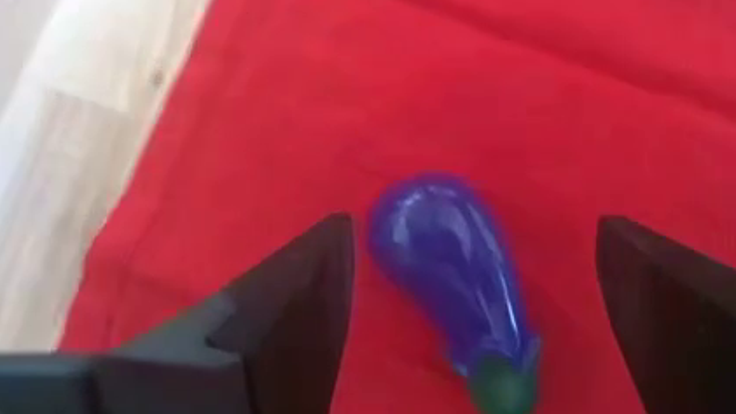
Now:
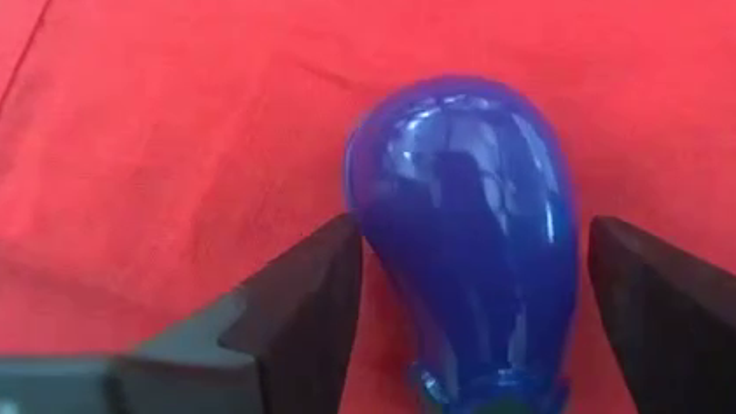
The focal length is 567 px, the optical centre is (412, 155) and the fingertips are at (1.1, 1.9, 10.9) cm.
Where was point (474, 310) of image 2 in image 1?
[458, 310]
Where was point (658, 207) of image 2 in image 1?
[580, 248]
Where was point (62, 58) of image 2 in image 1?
[202, 160]
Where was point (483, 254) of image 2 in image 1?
[459, 280]
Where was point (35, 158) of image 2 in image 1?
[188, 222]
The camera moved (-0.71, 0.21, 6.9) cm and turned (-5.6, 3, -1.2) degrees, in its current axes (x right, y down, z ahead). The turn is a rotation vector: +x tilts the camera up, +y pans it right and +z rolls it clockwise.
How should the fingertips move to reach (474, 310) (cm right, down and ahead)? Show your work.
Match in image 1: (458, 310)
Lens distortion: small
Corrected for the turn = (458, 310) rotated by (5.6, -3, 1.2) degrees = (425, 252)
Parallax in y = 252 - 310 = -58 px
Pixels from centre = 252 - 155 = 97 px
Depth = (focal length × move down - pixels from centre × move ahead) / parallax = (567 × 0.21 - 97 × 6.9) / (-58) = (119.07 - 669.3) / (-58) = -550.23 / (-58) = 9.5 cm
Right of the camera = (x - centre x) × depth / focal length = (474 - 412) × 9.5 / 567 = 1.0 cm
Down from the camera = (y - centre y) × depth / focal length = (310 - 155) × 9.5 / 567 = 2.6 cm
Offset = (right, down, depth) - fingertips = (1.0, 2.6, 9.5) - (1.1, 1.9, 10.9) = (-0.1, 0.7, -1.4) cm
Would the fingertips close on that exact spot? yes
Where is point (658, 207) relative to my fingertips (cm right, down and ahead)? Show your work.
Match in image 1: (580, 248)
Lens distortion: small
Corrected for the turn = (580, 248) rotated by (5.6, -3, 1.2) degrees = (545, 194)
Parallax in x = 545 - 658 = -113 px
Pixels from centre = 545 - 412 = 133 px
Depth = (focal length × move right - pixels from centre × move ahead) / parallax = (567 × (-0.71) - 133 × 6.9) / (-113) = (-402.57 - 917.7) / (-113) = -1320.27 / (-113) = 11.7 cm
Right of the camera = (x - centre x) × depth / focal length = (658 - 412) × 11.7 / 567 = 5.1 cm
Down from the camera = (y - centre y) × depth / focal length = (207 - 155) × 11.7 / 567 = 1.1 cm
Offset = (right, down, depth) - fingertips = (5.1, 1.1, 11.7) - (1.1, 1.9, 10.9) = (4.0, -0.8, 0.8) cm
Would the fingertips close on that exact spot? maybe
